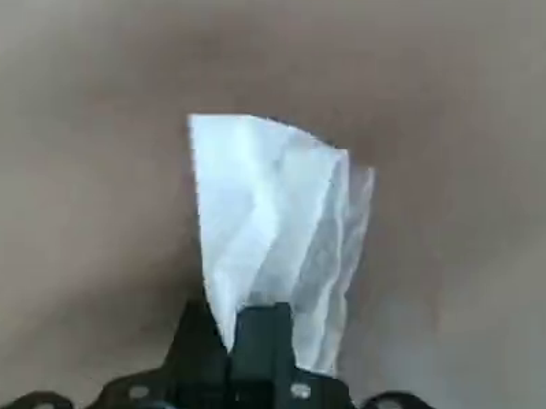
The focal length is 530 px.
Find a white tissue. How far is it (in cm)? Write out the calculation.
Pixel: (283, 197)
Opposite edges: (199, 225), (357, 260)
Apparent span = √((357 - 199)² + (260 - 225)²) = 162 px
Actual span ≈ 5.0 cm
Distance = focal length × actual span / apparent span = 530 × 5.0 / 162 = 16.4 cm
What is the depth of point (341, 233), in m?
0.161
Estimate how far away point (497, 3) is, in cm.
14.3
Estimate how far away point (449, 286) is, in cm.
17.4
